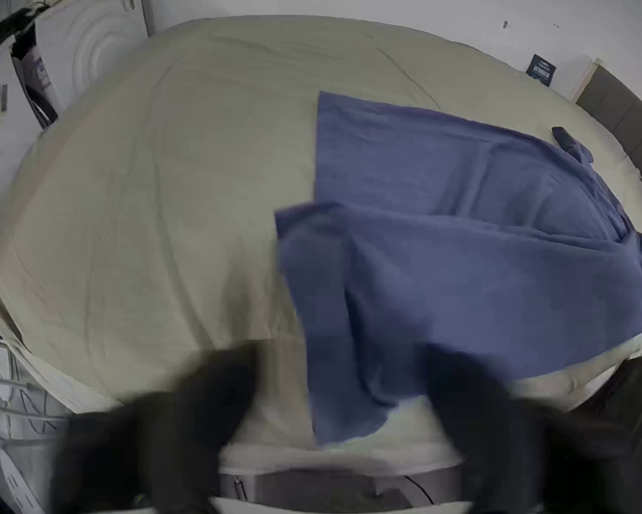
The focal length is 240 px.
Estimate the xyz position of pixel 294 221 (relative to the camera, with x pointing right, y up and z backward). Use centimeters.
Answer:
(-2.0, 2.6, -18.2)

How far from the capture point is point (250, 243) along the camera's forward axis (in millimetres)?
175

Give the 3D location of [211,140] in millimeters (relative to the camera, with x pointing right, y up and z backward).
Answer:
(-119, 121, -225)

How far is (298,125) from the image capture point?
0.774 ft

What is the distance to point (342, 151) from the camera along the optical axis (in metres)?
0.22

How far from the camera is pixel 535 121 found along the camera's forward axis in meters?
0.32

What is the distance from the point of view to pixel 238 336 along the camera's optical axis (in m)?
0.15

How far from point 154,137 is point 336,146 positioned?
0.22 metres

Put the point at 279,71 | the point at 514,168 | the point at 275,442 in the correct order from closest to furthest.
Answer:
1. the point at 275,442
2. the point at 514,168
3. the point at 279,71

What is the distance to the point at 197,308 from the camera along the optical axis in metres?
0.15

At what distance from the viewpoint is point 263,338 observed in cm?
14.7

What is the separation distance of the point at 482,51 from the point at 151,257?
133.1 centimetres

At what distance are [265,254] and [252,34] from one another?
60.7 cm

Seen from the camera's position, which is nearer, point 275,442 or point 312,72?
point 275,442

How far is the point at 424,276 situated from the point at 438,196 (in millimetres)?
81

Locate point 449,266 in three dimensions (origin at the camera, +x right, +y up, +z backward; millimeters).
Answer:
(97, -8, -168)

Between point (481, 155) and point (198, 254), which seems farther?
point (481, 155)

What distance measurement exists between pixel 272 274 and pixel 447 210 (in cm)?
15.5

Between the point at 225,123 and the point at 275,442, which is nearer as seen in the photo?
the point at 275,442

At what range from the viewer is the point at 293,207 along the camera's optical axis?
189mm

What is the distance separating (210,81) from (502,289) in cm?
45.8

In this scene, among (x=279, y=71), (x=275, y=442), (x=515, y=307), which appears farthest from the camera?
(x=279, y=71)

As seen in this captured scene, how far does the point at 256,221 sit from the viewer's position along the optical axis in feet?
0.60
